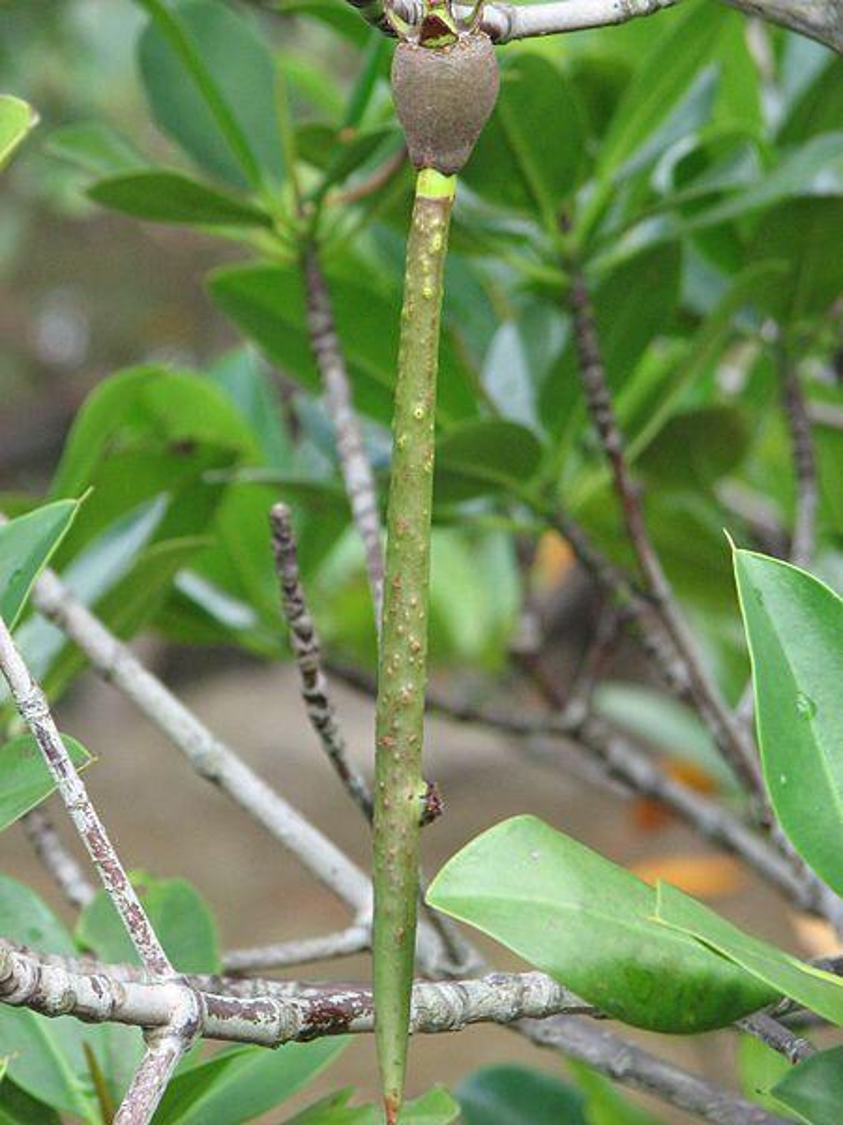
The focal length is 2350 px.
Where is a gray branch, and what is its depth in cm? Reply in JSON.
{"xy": [343, 424], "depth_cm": 93.5}
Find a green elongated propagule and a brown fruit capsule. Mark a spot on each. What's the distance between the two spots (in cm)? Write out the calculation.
Green elongated propagule: at (433, 147), depth ≈ 63.6 cm
Brown fruit capsule: at (444, 98), depth ≈ 63.2 cm
Gap across the image ≈ 1.3 cm
Depth gap = 63.6 - 63.2 = 0.4 cm
Distance = √(gap across the image² + depth gap²) = √(1.3² + 0.4²) = 1.4 cm
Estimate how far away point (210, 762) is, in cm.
87.7
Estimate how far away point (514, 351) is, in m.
1.12
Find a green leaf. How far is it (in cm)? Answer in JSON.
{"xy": [589, 929], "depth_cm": 63.2}
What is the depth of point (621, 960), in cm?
63.2
